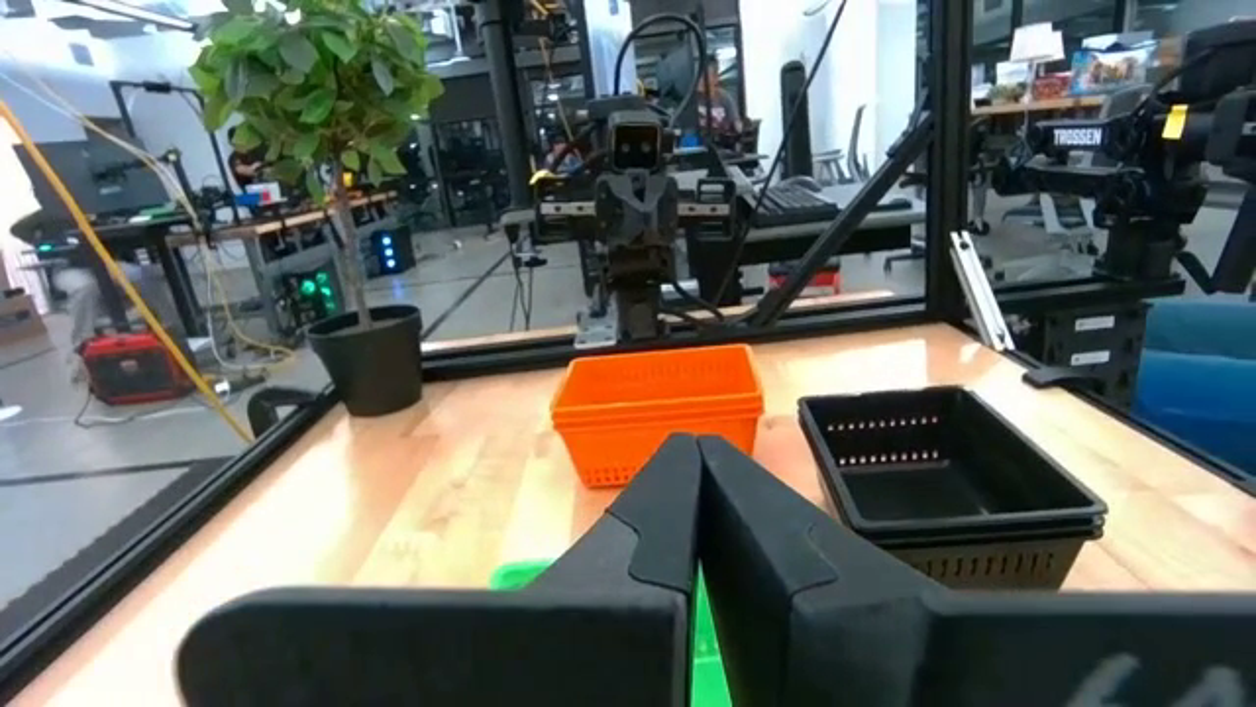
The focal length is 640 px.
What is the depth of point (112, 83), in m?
4.010
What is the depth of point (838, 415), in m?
0.437
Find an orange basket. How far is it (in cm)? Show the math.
Location: (617, 423)
Edge pixels: (555, 427), (761, 401)
Apparent size = √((761 - 555)² + (427 - 401)²) = 208 px
True size ≈ 14.9 cm
Depth = focal length · true size / apparent size = 640 · 14.9 / 208 = 45.8 cm
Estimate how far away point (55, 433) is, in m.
3.265
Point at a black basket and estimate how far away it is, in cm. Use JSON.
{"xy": [944, 488], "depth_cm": 41.8}
